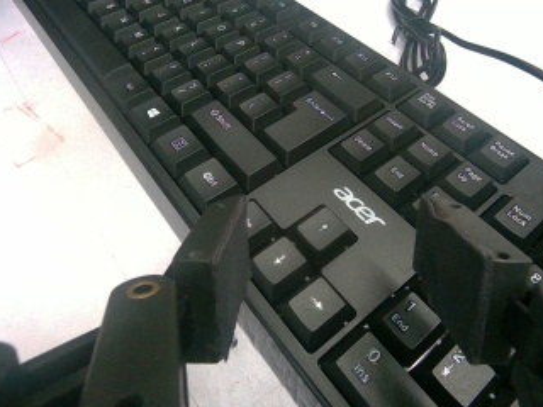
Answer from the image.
- Give me the range from the camera to pixel [251, 351].
- About 125 mm.
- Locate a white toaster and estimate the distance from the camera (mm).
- I can't tell, because I don't see any white toaster.
- Is pixel [131, 31] nearer to the camera than pixel [146, 380], or the other way round?
- Pixel [146, 380].
- For this image, determine the depth of the arrow keys @ [297, 258].
- About 122 mm.
